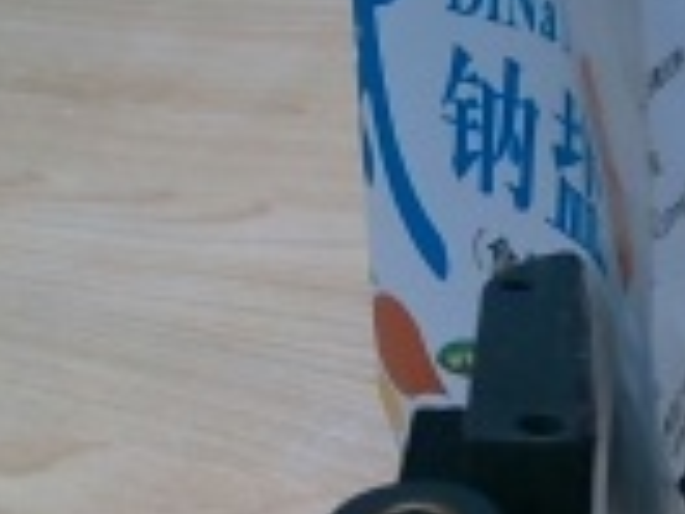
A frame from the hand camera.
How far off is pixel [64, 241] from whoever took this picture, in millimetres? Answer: 326 millimetres.
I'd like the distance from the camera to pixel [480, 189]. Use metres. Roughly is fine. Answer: 0.10 metres.
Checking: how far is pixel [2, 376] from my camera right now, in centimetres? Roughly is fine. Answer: 28 centimetres.
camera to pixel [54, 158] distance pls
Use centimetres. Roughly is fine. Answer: 37 centimetres.
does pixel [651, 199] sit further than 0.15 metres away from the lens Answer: Nope.
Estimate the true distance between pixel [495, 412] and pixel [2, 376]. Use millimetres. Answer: 221 millimetres.
